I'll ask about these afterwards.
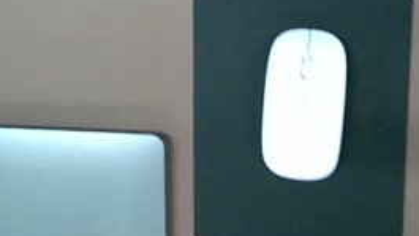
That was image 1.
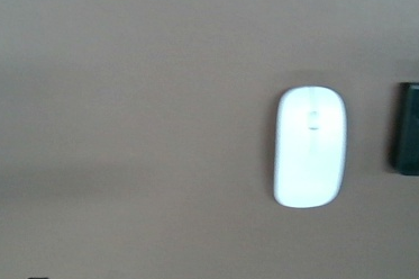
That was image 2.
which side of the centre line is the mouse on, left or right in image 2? right
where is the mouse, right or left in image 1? right
